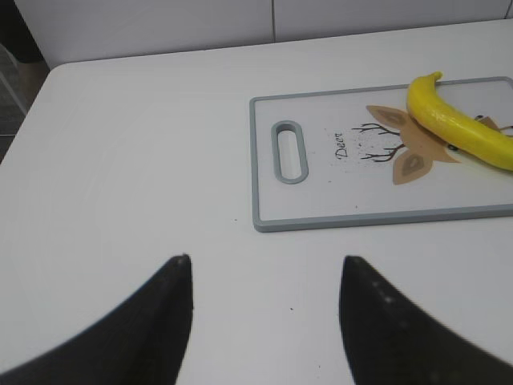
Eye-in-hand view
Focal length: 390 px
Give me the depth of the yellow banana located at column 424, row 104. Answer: Roughly 482 mm
